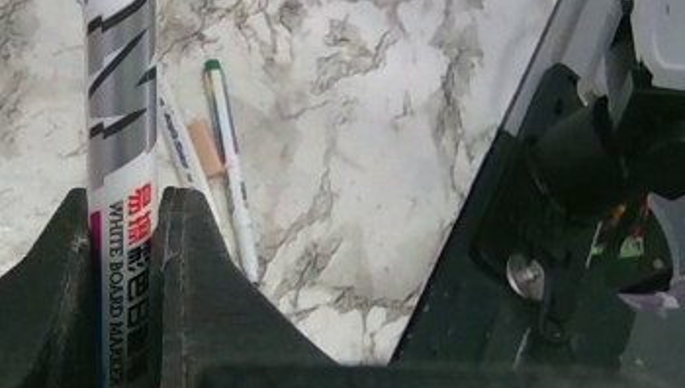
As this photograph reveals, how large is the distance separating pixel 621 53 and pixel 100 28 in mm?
440

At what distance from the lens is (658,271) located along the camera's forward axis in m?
0.607

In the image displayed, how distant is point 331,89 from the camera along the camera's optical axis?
1.721 feet

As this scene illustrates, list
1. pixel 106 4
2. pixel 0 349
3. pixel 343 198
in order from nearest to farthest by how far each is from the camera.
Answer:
pixel 0 349, pixel 106 4, pixel 343 198

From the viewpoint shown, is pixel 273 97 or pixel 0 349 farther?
pixel 273 97

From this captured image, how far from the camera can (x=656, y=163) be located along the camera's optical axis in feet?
1.648

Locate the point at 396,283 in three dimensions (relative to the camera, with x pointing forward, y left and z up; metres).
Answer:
(0.490, -0.027, -0.048)

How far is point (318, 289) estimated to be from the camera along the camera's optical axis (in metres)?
0.459

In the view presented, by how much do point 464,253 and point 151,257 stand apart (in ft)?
1.418

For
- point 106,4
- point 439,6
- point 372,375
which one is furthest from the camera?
point 439,6

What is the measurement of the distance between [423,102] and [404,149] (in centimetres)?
4.3

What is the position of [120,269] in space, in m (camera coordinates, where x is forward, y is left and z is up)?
(0.105, 0.028, -0.010)

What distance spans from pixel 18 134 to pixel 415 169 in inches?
9.61

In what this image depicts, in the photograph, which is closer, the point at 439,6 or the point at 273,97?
the point at 273,97

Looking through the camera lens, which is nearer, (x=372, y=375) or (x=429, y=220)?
(x=372, y=375)

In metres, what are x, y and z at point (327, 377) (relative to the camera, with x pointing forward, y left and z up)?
(0.035, 0.001, -0.007)

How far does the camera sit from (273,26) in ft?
1.703

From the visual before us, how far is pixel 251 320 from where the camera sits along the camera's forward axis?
0.089m

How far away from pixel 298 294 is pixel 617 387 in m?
0.417

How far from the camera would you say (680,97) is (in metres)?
0.473

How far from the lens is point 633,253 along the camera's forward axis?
0.596m

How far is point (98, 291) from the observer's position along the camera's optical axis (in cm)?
9.4

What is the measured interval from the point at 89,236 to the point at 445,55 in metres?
0.504
